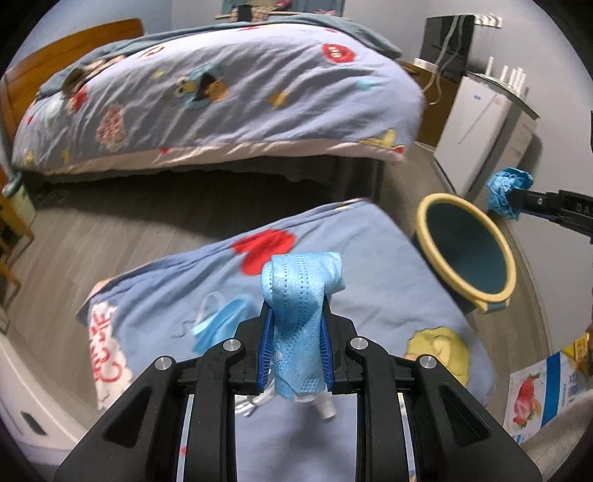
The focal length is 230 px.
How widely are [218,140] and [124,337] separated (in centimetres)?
43.4

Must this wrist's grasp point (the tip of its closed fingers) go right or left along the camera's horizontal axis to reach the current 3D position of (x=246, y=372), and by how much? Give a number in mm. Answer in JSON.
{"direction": "left", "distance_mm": 17}

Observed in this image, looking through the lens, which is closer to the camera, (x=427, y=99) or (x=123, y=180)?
(x=123, y=180)

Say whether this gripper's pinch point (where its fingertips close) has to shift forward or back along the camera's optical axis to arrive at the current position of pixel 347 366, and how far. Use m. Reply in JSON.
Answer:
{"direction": "back", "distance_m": 0.060}

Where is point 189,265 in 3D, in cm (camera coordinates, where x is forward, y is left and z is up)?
(28.3, 14.5, -2.7)

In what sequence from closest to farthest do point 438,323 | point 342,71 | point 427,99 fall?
point 438,323, point 342,71, point 427,99

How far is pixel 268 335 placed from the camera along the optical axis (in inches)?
3.61

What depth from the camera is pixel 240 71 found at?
1.266 feet

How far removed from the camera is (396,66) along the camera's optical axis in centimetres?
35.9

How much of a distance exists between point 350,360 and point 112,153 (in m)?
0.796

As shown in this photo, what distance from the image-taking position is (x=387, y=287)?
30.3 cm

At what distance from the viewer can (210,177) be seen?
77.6cm

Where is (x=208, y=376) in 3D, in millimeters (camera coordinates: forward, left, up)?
(60, 28, -42)

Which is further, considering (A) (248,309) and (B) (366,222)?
(B) (366,222)

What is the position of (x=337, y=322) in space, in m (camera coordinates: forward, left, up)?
(0.094, -0.017, -0.033)

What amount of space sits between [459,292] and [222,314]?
334 mm

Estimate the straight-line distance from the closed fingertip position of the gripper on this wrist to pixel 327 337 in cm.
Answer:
4.6

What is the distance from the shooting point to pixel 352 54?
357mm

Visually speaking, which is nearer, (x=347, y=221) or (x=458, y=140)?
(x=347, y=221)

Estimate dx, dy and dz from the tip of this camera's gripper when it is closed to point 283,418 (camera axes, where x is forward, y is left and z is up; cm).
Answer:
(6.3, 1.4, -15.1)

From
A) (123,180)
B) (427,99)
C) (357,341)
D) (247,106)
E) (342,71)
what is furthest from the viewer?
(427,99)

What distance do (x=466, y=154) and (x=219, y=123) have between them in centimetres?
97.7

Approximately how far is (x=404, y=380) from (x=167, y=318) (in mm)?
274

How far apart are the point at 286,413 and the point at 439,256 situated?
304 millimetres

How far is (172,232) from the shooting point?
2.029ft

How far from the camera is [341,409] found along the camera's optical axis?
203mm

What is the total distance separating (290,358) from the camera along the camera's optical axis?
10.3 cm
